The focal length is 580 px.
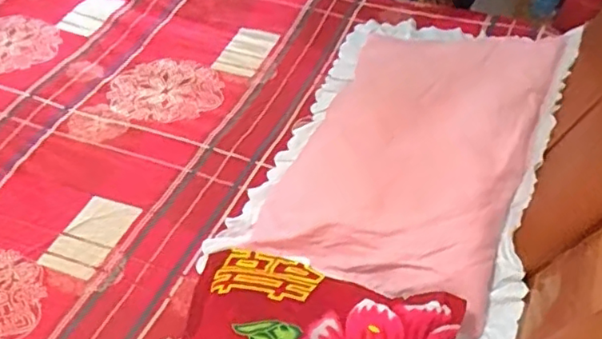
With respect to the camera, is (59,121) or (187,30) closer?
(59,121)

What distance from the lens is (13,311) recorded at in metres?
0.939

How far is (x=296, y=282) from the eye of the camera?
2.807 feet

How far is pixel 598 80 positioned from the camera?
918 millimetres

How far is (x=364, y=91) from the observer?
3.815ft

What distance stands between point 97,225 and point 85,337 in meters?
0.210

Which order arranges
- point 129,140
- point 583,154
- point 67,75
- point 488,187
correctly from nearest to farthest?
point 583,154
point 488,187
point 129,140
point 67,75

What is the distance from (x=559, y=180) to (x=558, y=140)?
0.097m

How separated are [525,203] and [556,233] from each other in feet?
0.502

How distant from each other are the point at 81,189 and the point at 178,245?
0.781 feet

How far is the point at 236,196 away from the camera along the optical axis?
108.3 cm

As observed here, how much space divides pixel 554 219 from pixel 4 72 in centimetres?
118.7

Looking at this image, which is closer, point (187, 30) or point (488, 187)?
point (488, 187)

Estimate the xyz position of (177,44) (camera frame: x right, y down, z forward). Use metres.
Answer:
(-0.293, -0.298, 1.395)

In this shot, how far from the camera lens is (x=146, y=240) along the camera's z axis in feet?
3.362

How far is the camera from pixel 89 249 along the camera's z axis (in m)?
1.012

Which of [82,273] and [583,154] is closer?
[583,154]

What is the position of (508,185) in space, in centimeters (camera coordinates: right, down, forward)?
(33.2, 2.6, 92.3)

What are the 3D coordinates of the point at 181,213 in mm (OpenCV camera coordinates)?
(-218, 81, 1072)

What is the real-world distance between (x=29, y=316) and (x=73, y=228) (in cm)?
16.6

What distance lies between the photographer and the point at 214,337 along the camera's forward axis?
0.820m

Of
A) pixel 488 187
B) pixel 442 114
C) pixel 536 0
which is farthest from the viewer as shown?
pixel 536 0

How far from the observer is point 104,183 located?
1109 mm
